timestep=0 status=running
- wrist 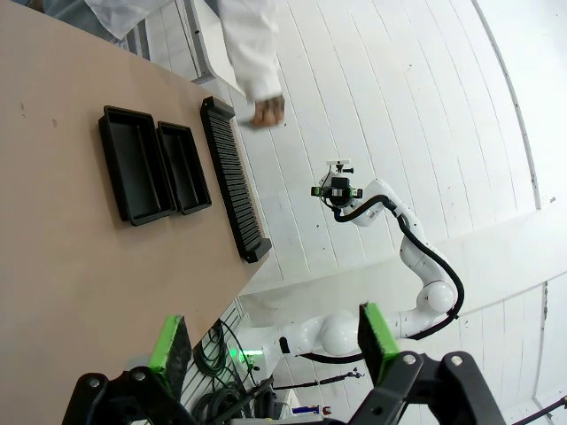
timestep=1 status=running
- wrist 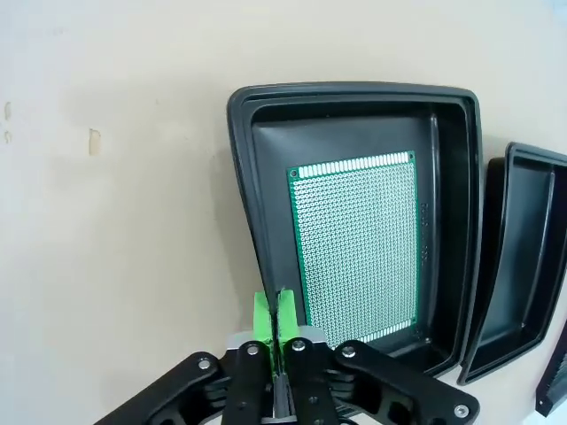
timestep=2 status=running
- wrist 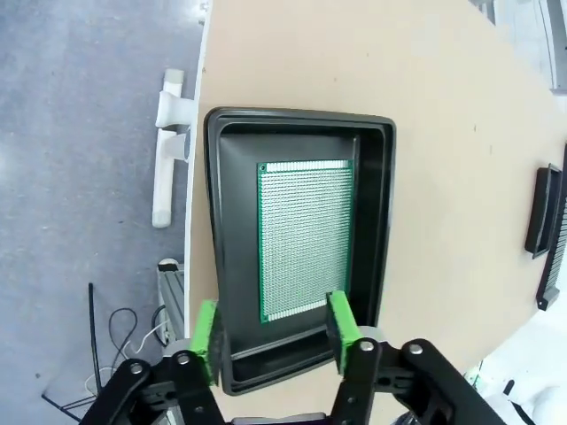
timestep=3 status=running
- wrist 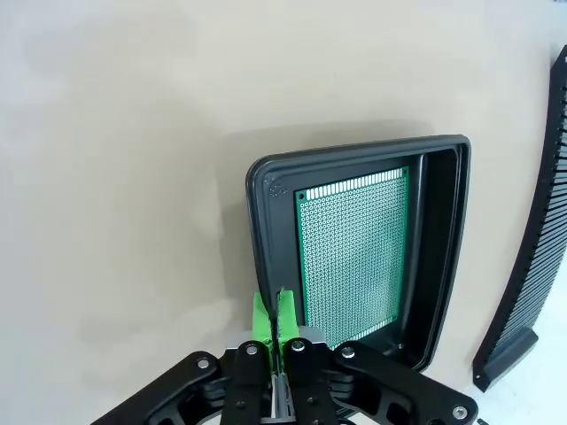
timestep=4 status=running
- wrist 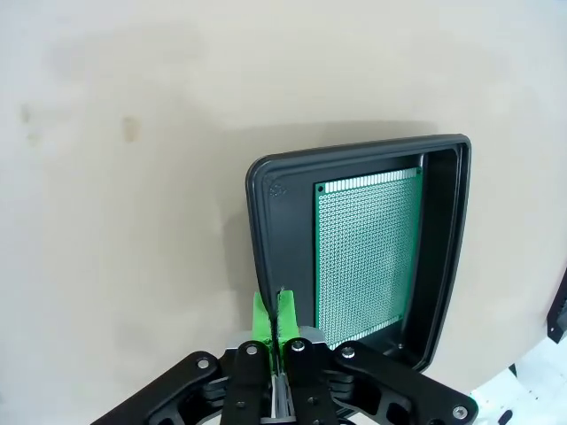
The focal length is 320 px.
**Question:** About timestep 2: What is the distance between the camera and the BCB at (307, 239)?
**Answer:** The BCB at (307, 239) lies at roughly 0.24 m from the camera.

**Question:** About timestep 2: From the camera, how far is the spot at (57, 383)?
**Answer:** Relative to the camera, the spot at (57, 383) sits at a depth of 0.93 m.

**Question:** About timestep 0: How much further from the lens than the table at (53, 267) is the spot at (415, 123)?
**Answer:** The difference in camera distance, the spot at (415, 123) minus the table at (53, 267), is 1.55 m.

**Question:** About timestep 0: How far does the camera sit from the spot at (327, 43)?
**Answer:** The spot at (327, 43) lies at roughly 1.90 m from the camera.

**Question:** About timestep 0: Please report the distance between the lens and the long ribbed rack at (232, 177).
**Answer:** The camera depth at the long ribbed rack at (232, 177) is 0.92 m.

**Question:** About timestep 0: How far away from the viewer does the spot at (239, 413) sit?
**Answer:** In camera coordinates, the spot at (239, 413) has a depth of 0.80 m.

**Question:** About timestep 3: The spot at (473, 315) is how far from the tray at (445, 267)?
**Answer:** The estimated distance from the spot at (473, 315) to the tray at (445, 267) is 0.20 m.

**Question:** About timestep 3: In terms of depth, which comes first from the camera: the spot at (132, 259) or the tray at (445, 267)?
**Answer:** In the comparison between the spot at (132, 259) and the tray at (445, 267), the closer to the camera is the spot at (132, 259).

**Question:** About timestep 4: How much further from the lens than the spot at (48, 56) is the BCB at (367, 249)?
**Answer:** Relative to the spot at (48, 56), the BCB at (367, 249) is further back by 0.07 m.

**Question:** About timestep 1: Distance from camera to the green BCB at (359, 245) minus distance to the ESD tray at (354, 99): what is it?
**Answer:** Taking the ESD tray at (354, 99) as the reference, the green BCB at (359, 245) is farther away by 0.04 m.

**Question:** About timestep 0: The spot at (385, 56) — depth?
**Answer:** The estimated depth of the spot at (385, 56) from the camera is 1.83 m.

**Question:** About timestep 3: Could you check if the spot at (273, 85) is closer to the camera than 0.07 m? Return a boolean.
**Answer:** false

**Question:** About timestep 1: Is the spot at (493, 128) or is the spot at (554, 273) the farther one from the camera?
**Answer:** Measured from the camera, the farther of the spot at (493, 128) and the spot at (554, 273) is the spot at (554, 273).

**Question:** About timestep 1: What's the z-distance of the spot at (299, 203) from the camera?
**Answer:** Along the camera's viewing axis, the spot at (299, 203) is 0.16 m out.

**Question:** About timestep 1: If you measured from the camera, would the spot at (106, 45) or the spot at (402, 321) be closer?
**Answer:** Of the spot at (402, 321) and the spot at (106, 45), the one nearer the lens is the spot at (106, 45).

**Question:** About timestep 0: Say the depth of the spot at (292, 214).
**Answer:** The camera depth at the spot at (292, 214) is 2.09 m.

